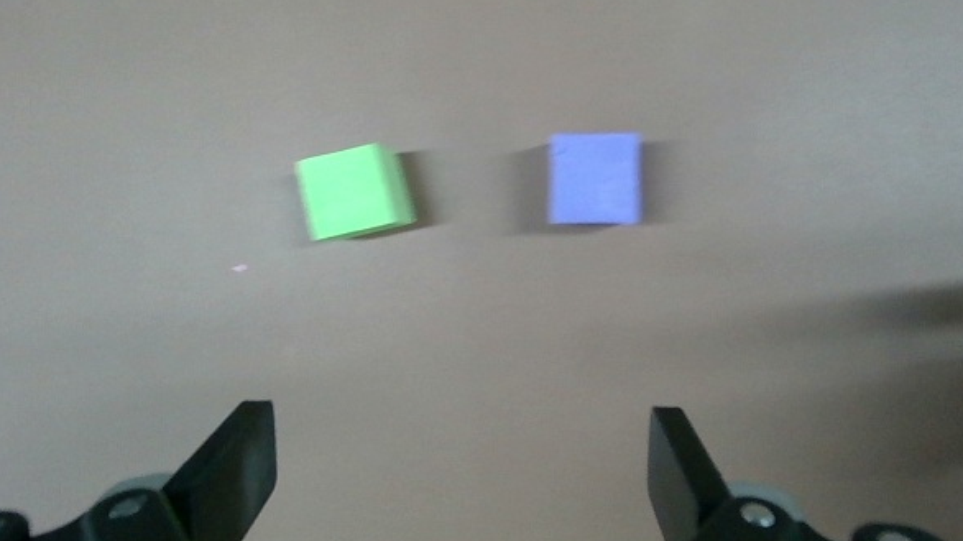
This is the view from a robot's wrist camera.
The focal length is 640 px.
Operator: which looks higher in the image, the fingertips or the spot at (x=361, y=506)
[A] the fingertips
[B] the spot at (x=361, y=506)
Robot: A
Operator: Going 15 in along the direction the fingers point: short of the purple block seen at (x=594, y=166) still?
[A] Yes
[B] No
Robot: B
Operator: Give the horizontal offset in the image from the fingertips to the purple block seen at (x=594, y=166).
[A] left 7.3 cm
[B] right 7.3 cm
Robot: B
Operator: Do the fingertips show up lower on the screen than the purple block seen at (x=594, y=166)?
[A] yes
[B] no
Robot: A
